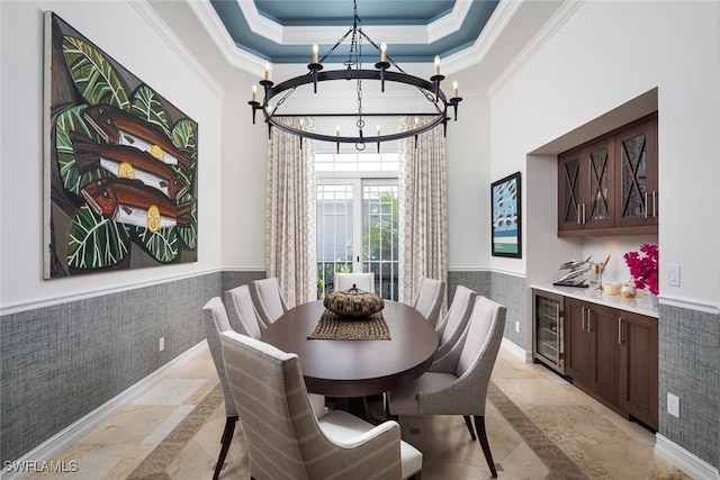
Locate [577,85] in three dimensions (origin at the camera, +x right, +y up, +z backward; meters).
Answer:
(1.71, 1.21, -2.89)

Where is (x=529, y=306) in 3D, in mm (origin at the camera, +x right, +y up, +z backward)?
(1723, -675, -3740)

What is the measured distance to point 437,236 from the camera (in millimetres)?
4594

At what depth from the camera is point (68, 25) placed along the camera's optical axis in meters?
2.16

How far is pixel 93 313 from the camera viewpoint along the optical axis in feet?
7.88

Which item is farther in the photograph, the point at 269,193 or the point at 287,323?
the point at 269,193

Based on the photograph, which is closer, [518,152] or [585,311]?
[585,311]

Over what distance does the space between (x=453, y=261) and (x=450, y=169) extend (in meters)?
1.18

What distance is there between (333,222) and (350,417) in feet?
11.2

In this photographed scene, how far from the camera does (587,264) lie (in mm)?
3578

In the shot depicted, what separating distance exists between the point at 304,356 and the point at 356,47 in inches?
131

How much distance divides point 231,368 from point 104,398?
1.94 meters

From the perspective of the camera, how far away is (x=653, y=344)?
2268mm

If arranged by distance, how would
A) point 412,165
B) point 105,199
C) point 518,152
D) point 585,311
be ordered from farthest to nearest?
point 412,165
point 518,152
point 585,311
point 105,199

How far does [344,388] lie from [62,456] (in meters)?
1.87

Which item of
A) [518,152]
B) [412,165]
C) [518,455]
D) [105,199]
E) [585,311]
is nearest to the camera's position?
[518,455]

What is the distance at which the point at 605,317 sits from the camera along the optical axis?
8.93ft

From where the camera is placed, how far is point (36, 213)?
1.99 metres

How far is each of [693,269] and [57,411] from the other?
359 centimetres

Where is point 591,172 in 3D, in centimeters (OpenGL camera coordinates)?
(203, 59, -322)

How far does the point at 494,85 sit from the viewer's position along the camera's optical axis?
4406mm

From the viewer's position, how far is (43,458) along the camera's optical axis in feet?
6.57

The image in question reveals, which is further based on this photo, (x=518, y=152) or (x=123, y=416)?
(x=518, y=152)
